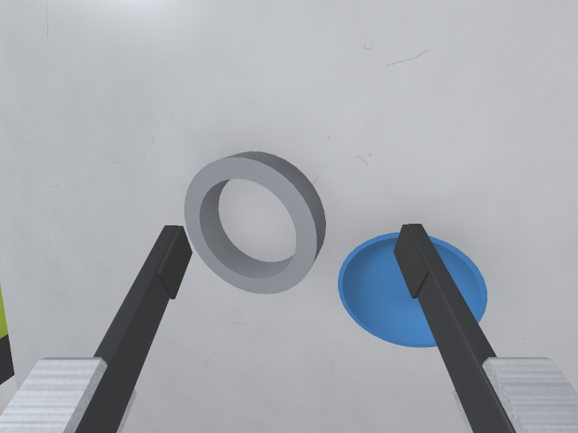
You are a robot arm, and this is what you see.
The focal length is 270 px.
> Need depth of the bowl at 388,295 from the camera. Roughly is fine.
about 19 centimeters
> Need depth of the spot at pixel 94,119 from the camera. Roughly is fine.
about 23 centimeters
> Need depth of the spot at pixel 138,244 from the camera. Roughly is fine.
about 27 centimeters
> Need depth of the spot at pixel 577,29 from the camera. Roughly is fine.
about 11 centimeters
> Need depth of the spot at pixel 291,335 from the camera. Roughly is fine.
about 24 centimeters
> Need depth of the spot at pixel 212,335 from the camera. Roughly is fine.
about 29 centimeters
